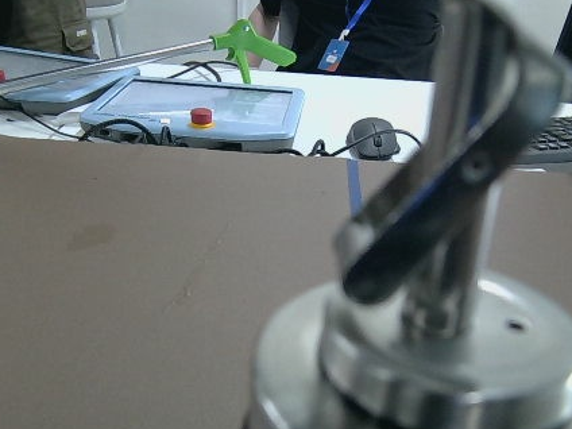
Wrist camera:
The surface at [382, 337] is at a depth of 14.7 cm.
The surface at [208, 0] has a depth from the camera of 235.5 cm.
The distance between the lens and the surface at [367, 386] is 14.0 cm.
